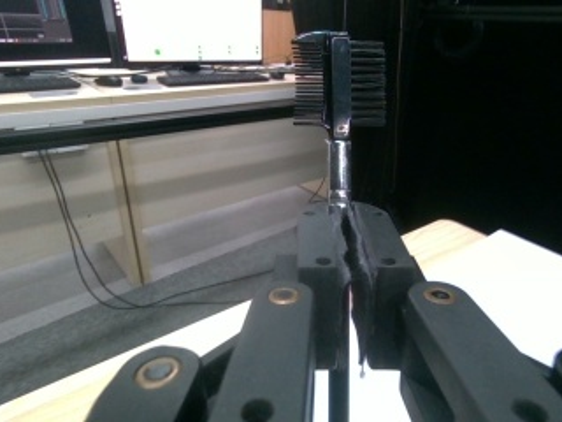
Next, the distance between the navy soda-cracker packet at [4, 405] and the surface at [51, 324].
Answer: not in frame
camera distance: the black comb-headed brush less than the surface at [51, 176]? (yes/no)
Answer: yes
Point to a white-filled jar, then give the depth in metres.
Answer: not in the image
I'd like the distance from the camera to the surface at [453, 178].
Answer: about 1.35 m
